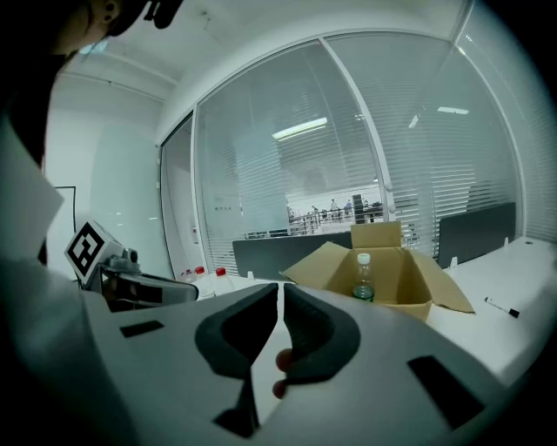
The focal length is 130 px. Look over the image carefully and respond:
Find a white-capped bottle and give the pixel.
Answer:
[362, 279]

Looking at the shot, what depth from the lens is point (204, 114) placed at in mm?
918

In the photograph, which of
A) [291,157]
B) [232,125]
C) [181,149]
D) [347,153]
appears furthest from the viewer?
[181,149]

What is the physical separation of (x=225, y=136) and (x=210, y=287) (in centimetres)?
96.8

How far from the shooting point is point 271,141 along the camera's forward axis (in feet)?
2.33

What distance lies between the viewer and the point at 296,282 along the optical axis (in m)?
0.25

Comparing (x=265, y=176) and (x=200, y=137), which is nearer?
(x=265, y=176)

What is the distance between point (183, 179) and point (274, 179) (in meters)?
2.12

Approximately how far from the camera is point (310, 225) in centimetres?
67.9

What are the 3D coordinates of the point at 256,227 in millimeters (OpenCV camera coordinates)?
(-149, 60, 812)

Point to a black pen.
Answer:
(500, 307)

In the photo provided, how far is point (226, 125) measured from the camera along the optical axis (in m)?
0.82

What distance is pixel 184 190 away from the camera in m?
1.96

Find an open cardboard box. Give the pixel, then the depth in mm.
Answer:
[392, 271], 348 mm

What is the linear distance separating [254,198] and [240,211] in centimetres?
13.9

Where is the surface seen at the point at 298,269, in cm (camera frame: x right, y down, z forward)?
(4.5, 12.1, 29.6)

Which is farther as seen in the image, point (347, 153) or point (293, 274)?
point (347, 153)

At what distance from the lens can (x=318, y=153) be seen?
618 millimetres

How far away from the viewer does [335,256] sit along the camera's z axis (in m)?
0.38

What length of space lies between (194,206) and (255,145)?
701mm
